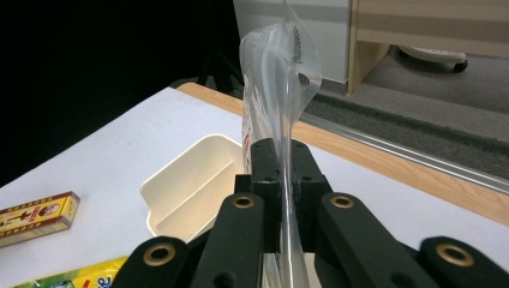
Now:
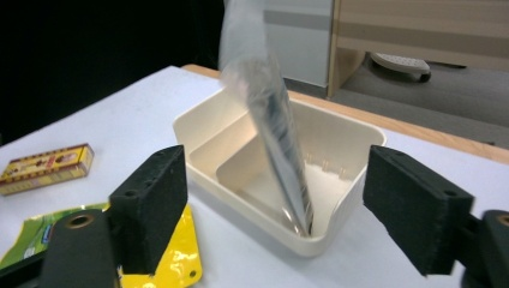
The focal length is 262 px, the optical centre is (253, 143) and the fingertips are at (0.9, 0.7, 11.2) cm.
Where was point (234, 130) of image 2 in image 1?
[214, 187]
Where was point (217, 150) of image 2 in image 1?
[191, 216]
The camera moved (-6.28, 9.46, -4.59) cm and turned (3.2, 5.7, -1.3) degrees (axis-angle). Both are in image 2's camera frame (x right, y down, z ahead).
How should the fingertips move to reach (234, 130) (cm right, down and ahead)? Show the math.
Match in image 1: (214, 187)
Lens distortion: small
Without the rotation = (214, 187) rotated by (-3.2, -5.7, 1.3) degrees = (185, 202)
Parallax in y = 202 − 130 = 72 px
Pixels from centre = 202 − 143 = 59 px
Depth = (focal length × move down − pixels from centre × move ahead) ÷ parallax = (262 × 9.46 − 59 × (-4.59)) ÷ 72 = (2478.52 − (-270.81)) ÷ 72 = 2749.33 ÷ 72 = 38.2 cm
Right of the camera = (x − centre x) × depth ÷ focal length = (234 − 253) × 38.2 ÷ 262 = -2.8 cm
Down from the camera = (y − centre y) × depth ÷ focal length = (130 − 143) × 38.2 ÷ 262 = -1.9 cm
Offset = (right, down, depth) − fingertips = (-2.8, -1.9, 38.2) − (0.9, 0.7, 11.2) = (-3.7, -2.6, 27.0) cm
Between the fingers? no
